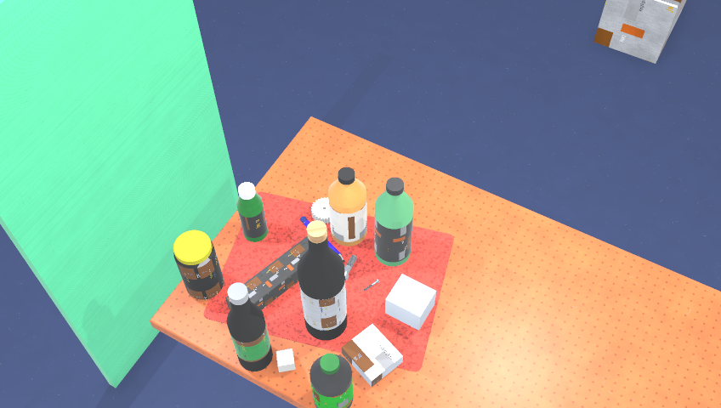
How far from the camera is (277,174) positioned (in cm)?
163.5

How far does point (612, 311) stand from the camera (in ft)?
4.75

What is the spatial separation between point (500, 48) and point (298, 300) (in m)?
1.54

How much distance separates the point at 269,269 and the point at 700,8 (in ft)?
6.79

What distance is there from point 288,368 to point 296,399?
0.181ft

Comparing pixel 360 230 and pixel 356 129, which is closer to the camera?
pixel 360 230

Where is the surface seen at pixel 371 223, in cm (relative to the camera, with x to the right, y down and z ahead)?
(2.2, 3.9, 156.2)

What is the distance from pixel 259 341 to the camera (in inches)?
51.61

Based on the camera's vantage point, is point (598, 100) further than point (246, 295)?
Yes

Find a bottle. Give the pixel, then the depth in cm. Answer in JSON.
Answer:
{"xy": [394, 223], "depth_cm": 139.0}

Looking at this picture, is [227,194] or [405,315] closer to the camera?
[405,315]

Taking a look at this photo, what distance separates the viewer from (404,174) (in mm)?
1631

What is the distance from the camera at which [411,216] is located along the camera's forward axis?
140.5 cm

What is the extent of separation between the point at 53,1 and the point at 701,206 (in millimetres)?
1831

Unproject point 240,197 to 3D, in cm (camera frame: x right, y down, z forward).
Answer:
(-21.7, -1.1, 145.2)

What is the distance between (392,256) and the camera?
4.846 ft

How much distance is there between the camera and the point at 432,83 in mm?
2623

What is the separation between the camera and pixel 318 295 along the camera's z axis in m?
1.29
